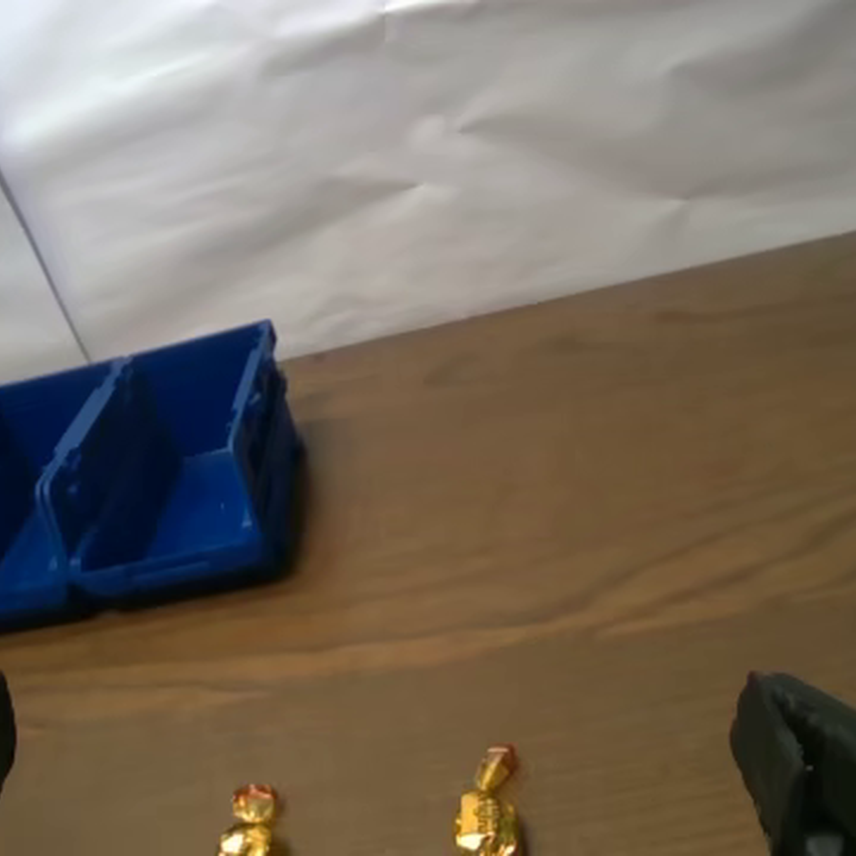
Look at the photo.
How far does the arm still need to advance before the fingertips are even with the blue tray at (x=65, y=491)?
24.4 centimeters.
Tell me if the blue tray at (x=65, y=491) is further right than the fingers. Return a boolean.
False
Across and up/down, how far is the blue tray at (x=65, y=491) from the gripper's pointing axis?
15.9 centimeters to the left, 12.9 centimeters down.
